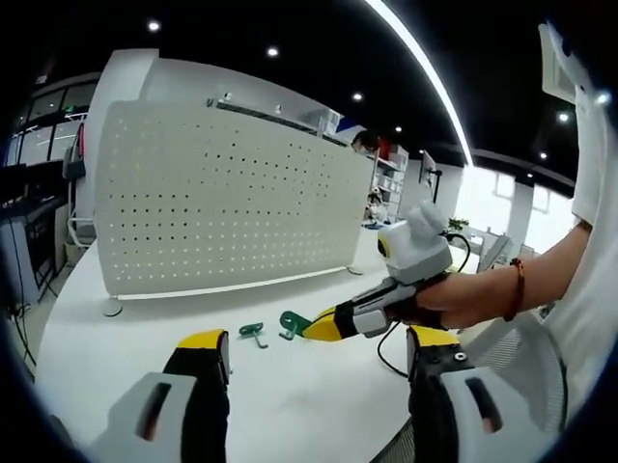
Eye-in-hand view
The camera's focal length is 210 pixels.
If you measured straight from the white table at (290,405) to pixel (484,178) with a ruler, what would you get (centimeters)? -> The distance is about 623.2 centimeters.
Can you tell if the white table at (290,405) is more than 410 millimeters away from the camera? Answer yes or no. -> No.
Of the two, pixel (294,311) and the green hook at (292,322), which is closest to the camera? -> The green hook at (292,322) is in front.
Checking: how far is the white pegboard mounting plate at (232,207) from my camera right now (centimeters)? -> Somewhere near 37.8 centimeters.
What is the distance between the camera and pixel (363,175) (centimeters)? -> 60.1 centimeters or so.
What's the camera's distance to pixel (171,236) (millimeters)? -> Its depth is about 311 millimeters.
